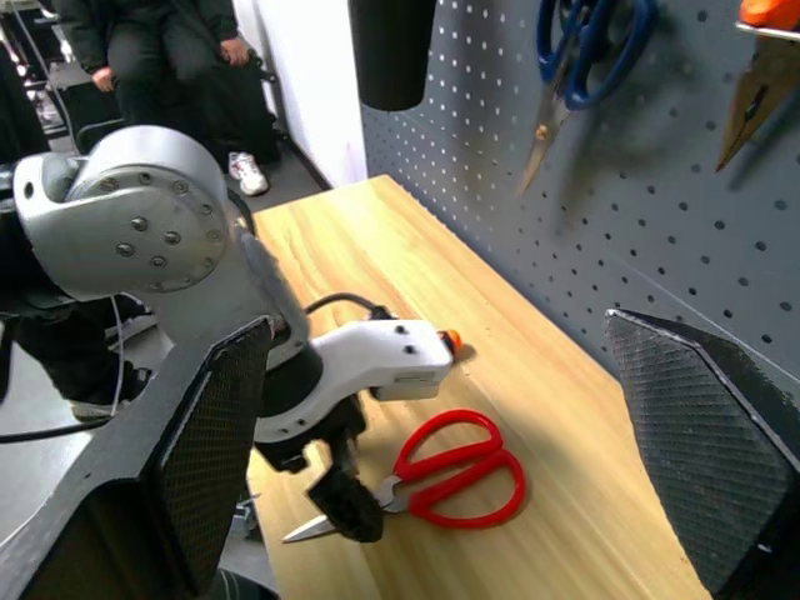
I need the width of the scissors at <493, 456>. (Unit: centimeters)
about 9.1 centimeters
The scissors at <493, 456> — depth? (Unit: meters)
about 0.353 meters
